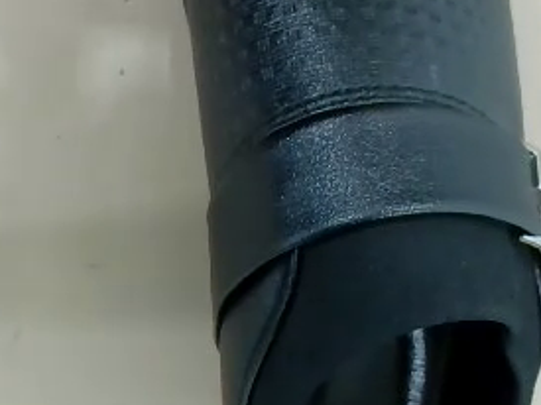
What's the length of the vector from the surface at <227, 61> to the surface at <313, 71>? -> 0.9 inches
The surface at <160, 38> to the surface at <378, 22>, how far? -> 2.9 inches
i need the depth for the surface at <311, 364> -> 4.8 inches
how far away is the surface at <201, 347> from the camera in this shot -> 8.4 inches
In this picture, how far from the camera is the surface at <313, 71>? -> 5.4 inches
Do you think the surface at <160, 38> or the surface at <248, 97> is closer to the camera? -> the surface at <248, 97>
